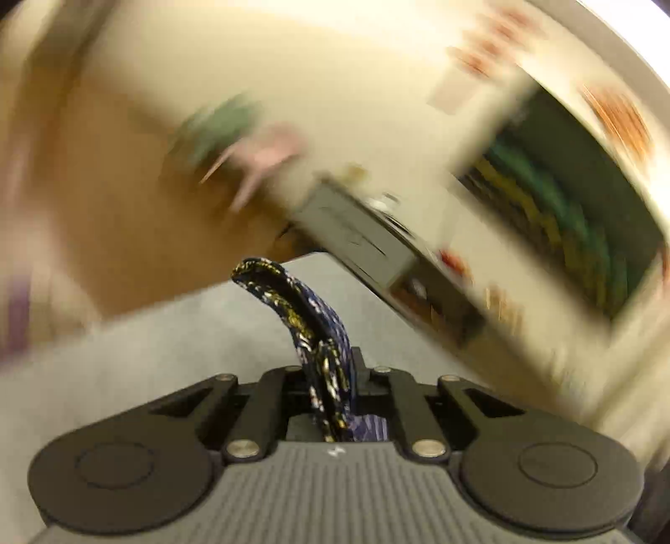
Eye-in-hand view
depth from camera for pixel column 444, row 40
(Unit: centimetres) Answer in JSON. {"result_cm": 134}
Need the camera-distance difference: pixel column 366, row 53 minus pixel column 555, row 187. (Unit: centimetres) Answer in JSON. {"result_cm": 24}
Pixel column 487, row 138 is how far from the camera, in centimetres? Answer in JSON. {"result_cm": 137}
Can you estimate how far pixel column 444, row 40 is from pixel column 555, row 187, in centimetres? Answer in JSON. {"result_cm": 107}
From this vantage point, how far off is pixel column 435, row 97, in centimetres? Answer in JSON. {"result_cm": 146}
